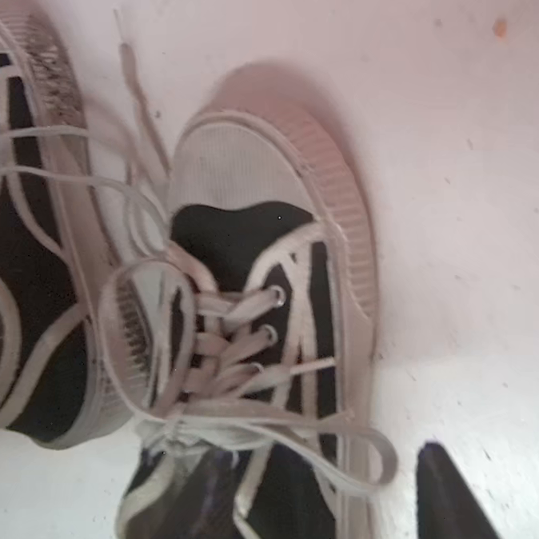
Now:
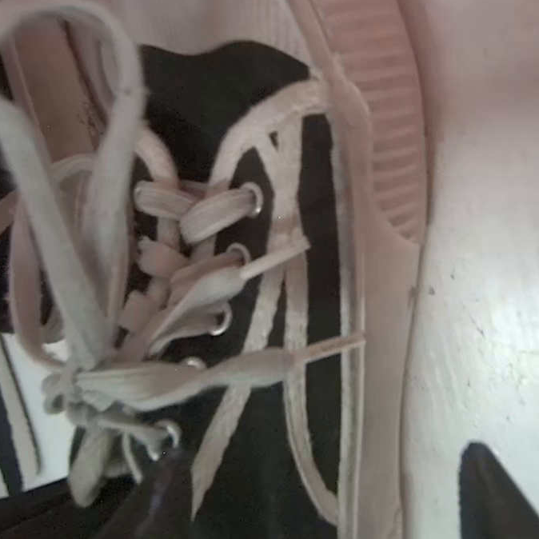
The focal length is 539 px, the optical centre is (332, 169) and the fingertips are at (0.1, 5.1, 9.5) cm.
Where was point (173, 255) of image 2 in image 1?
[218, 340]
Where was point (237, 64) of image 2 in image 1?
[268, 215]
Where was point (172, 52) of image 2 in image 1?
[219, 208]
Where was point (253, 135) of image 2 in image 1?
[278, 255]
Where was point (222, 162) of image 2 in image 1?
[255, 275]
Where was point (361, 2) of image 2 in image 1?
[338, 179]
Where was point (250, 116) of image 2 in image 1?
[277, 244]
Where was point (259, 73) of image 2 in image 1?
[282, 219]
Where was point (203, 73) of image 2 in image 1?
[241, 221]
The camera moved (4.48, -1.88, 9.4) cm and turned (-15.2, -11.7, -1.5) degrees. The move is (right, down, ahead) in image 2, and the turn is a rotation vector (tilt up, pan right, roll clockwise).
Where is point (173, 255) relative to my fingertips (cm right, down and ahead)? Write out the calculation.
Match in image 1: (218, 340)
Lens distortion: small
With the camera's turn undone = (218, 340) rotated by (15.2, 11.7, 1.5) degrees = (331, 188)
Shift in x = 331 - 173 = 158 px
Pixels from centre = 331 - 332 = -1 px
Depth = (focal length · move right - pixels from centre · move ahead) / shift = (539 · 4.48 - (-1) · 9.4) / 158 = (2414.72 - (-9.4)) / 158 = 2424.12 / 158 = 15.3 cm
Right of the camera = (x - centre x) · depth / focal length = (173 - 332) · 15.3 / 539 = -4.5 cm
Down from the camera = (y - centre y) · depth / focal length = (255 - 169) · 15.3 / 539 = 2.4 cm
From the fingertips = (right, down, depth) - fingertips = (-4.5, 2.4, 15.3) - (0.1, 5.1, 9.5) = (-4.6, -2.7, 5.8) cm
Between the fingers? no
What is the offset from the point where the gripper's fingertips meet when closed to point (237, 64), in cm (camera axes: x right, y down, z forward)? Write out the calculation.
Match in image 1: (268, 215)
Lens distortion: small
With the camera's turn undone = (268, 215) rotated by (15.2, 11.7, 1.5) degrees = (380, 70)
Shift in x = 380 - 237 = 143 px
Pixels from centre = 380 - 332 = 48 px
Depth = (focal length · move right - pixels from centre · move ahead) / shift = (539 · 4.48 - 48 · 9.4) / 143 = (2414.72 - 451.2) / 143 = 1963.52 / 143 = 13.7 cm
Right of the camera ≈ -2.4 cm
Down from the camera ≈ -2.5 cm
From the fingertips = (right, down, depth) - fingertips = (-2.4, -2.5, 13.7) - (0.1, 5.1, 9.5) = (-2.5, -7.6, 4.2) cm
Between the fingers? no
